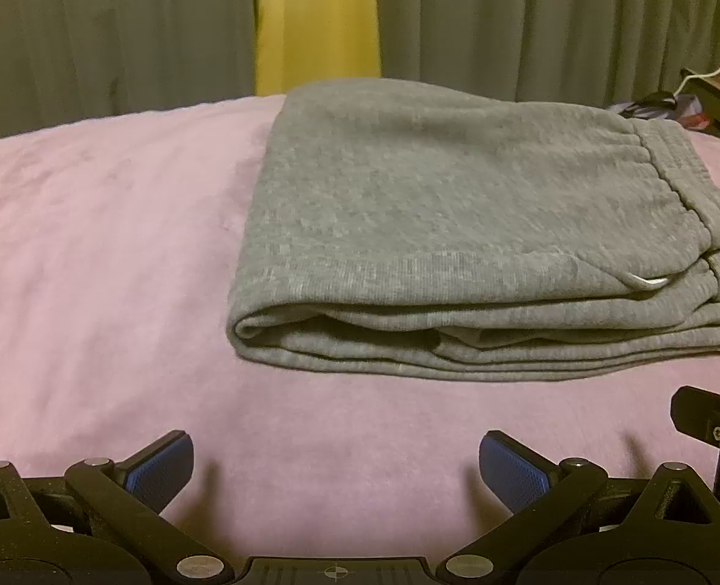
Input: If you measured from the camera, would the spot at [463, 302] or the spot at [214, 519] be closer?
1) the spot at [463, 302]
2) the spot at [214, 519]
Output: 2)
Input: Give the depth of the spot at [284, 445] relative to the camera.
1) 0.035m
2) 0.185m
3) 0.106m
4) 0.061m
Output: 2)
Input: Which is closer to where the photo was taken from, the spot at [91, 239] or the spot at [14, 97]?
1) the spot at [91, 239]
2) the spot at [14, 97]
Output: 1)
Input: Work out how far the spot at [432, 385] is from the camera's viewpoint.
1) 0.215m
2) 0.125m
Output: 1)
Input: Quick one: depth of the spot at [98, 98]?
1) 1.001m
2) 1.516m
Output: 1)
